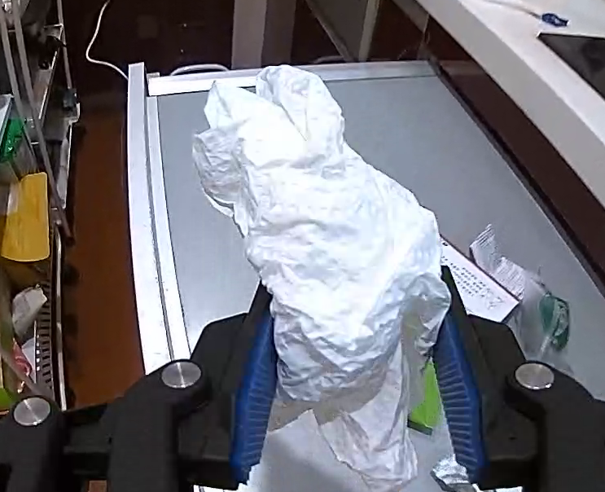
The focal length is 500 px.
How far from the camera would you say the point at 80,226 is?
4.097 feet

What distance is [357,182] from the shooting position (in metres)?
0.104

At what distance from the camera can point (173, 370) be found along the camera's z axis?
3.29 inches

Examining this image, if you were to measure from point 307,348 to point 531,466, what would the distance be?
0.046 meters

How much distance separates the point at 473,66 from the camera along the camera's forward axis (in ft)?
1.664

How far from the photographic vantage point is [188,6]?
1331mm

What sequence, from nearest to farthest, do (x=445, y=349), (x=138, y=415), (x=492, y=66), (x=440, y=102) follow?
(x=138, y=415) → (x=445, y=349) → (x=492, y=66) → (x=440, y=102)

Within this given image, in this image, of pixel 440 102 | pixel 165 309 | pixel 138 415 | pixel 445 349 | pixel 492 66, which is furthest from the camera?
pixel 440 102

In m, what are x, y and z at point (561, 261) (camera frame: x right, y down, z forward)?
(0.235, 0.020, 0.417)

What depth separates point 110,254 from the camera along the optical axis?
47.89 inches

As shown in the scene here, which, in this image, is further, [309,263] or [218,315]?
[218,315]

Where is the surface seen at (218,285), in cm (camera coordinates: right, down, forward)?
(-6.3, 3.1, 37.6)

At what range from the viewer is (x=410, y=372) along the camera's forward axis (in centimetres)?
11.3

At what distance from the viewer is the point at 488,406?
74 mm

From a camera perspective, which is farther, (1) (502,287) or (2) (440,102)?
(2) (440,102)

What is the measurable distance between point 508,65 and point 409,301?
420mm

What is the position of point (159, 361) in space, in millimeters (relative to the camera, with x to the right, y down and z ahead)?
(-93, 76, 311)

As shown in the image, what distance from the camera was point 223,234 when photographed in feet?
1.338

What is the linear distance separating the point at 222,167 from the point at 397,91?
1.632ft

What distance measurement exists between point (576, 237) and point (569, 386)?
0.419 meters

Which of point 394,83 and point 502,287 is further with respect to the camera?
point 394,83

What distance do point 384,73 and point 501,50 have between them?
0.174 meters

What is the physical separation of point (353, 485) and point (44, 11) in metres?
1.211
